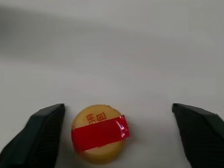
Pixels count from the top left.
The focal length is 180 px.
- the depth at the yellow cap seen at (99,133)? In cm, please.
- Approx. 8.4 cm
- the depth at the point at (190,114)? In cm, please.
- Approx. 8.3 cm
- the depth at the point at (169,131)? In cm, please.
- Approx. 9.5 cm
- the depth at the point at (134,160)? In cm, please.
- Approx. 8.9 cm
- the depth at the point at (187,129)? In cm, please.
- Approx. 8.6 cm
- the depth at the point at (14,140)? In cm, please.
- Approx. 6.1 cm
